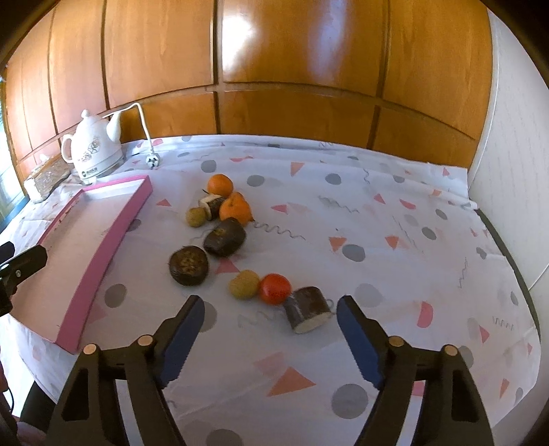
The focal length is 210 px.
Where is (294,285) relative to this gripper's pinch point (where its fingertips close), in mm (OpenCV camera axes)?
(23, 9, 75)

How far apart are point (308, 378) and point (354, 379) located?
3.8cm

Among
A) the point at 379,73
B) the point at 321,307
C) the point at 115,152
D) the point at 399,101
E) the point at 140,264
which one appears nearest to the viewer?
the point at 321,307

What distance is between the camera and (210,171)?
36.8cm

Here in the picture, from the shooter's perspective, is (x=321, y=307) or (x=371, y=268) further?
(x=371, y=268)

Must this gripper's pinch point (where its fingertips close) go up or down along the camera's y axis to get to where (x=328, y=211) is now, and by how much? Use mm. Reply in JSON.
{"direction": "up", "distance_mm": 77}

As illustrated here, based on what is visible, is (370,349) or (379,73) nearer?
(370,349)

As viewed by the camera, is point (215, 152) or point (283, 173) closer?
point (283, 173)

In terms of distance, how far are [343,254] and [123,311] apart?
249 millimetres

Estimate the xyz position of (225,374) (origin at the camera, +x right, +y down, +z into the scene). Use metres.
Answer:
(-0.034, 0.103, 0.135)

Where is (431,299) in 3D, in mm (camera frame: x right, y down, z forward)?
(186, 69, 183)

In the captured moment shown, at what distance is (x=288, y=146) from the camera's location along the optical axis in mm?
463

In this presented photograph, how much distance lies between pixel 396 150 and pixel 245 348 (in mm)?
549

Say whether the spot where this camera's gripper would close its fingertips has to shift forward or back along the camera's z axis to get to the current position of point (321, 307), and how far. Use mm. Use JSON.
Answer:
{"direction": "forward", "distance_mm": 23}

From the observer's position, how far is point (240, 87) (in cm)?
39.8

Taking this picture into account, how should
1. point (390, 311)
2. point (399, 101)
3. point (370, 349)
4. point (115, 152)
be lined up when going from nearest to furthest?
1. point (370, 349)
2. point (390, 311)
3. point (399, 101)
4. point (115, 152)

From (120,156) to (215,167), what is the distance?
0.326 meters

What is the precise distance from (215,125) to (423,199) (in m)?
0.507

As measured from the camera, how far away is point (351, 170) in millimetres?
350

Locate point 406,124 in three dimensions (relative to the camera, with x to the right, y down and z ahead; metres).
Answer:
(0.340, -0.287, 0.385)

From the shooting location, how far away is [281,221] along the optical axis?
27.8 centimetres

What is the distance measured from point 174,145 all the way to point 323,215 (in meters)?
0.416

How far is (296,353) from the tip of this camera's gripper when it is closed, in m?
0.063

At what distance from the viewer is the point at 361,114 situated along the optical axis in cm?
40.2

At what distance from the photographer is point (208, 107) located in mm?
432

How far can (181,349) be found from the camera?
7.7 cm

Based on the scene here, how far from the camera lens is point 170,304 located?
17.7 cm
